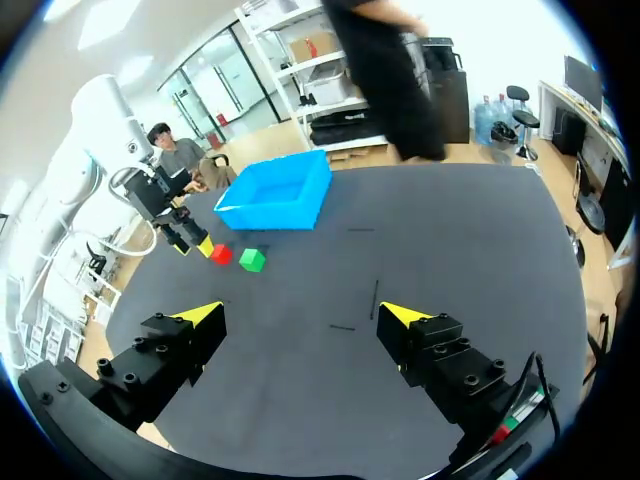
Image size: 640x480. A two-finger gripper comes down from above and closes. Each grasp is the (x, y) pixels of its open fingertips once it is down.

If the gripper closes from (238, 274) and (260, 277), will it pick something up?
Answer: No

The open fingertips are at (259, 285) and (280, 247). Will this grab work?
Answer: No

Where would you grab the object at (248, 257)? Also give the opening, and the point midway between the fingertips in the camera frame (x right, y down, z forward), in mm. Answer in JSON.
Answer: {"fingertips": [[244, 281], [263, 245]], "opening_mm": 80, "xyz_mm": [-99, 55, 378]}

